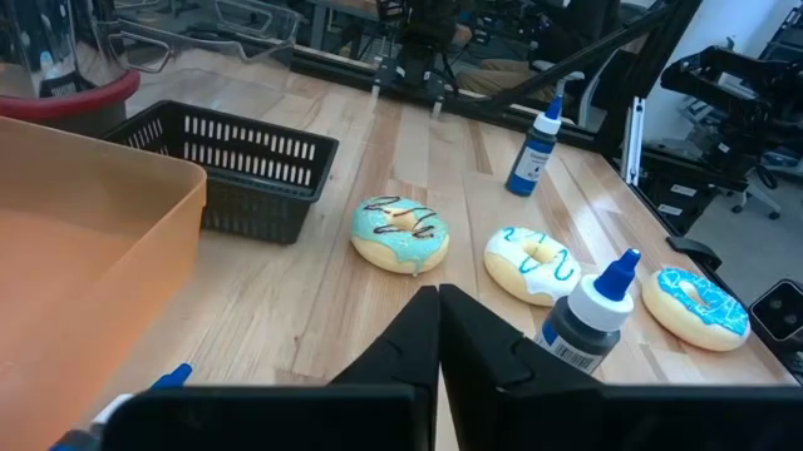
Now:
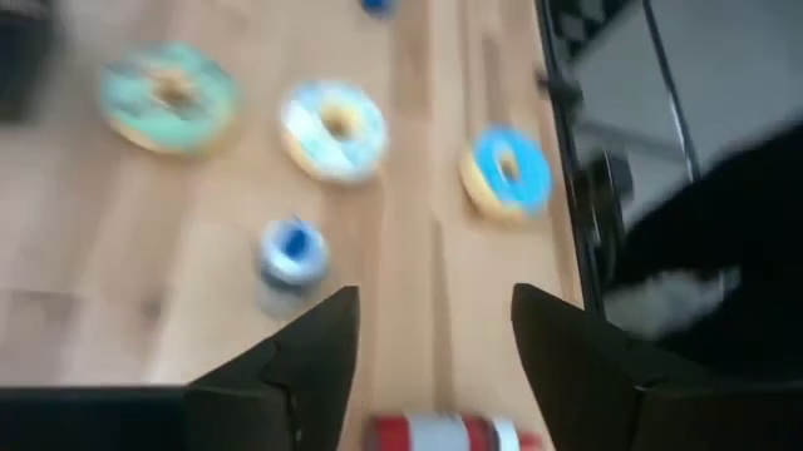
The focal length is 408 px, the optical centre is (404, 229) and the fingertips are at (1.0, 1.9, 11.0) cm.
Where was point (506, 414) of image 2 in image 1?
out of view
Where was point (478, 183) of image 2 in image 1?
[672, 305]
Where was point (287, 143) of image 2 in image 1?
[498, 267]
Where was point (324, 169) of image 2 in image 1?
[536, 285]
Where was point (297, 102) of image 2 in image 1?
[501, 235]
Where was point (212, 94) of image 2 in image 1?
[437, 225]
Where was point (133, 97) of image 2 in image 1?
[380, 222]
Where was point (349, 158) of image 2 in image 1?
[556, 275]
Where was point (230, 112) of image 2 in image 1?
[449, 240]
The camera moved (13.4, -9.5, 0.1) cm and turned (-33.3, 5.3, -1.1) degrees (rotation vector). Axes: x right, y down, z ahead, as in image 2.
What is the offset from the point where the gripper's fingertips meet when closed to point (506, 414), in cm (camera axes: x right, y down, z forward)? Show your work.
Match in image 1: out of view, so can't triangulate
Depth by eye ≈ 29.6 cm
Right of the camera = (x - centre x) × depth / focal length = (506 - 404) × 29.6 / 408 = 7.4 cm
Down from the camera = (y - centre y) × depth / focal length = (414 - 229) × 29.6 / 408 = 13.4 cm
Offset = (right, down, depth) - fingertips = (7.4, 13.4, 29.6) - (1.0, 1.9, 11.0) = (6.4, 11.5, 18.6) cm
Is that point where the fingertips would close? no
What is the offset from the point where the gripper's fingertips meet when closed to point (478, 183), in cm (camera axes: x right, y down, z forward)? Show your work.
Match in image 1: (672, 305)
Lens distortion: small
Corrected for the turn = (672, 305) rotated by (33.3, -5.3, 1.1) degrees = (635, 65)
Parallax in x = 635 - 478 = 157 px
Pixels from centre = 635 - 404 = 231 px
Depth = (focal length × move right - pixels from centre × move ahead) / parallax = (408 × 13.4 - 231 × 0.1) / 157 = (5467.2 - 23.1) / 157 = 5444.1 / 157 = 34.7 cm
Right of the camera = (x - centre x) × depth / focal length = (478 - 404) × 34.7 / 408 = 6.3 cm
Down from the camera = (y - centre y) × depth / focal length = (183 - 229) × 34.7 / 408 = -3.9 cm
Offset = (right, down, depth) - fingertips = (6.3, -3.9, 34.7) - (1.0, 1.9, 11.0) = (5.3, -5.8, 23.7) cm
Is that point where the fingertips would close? no
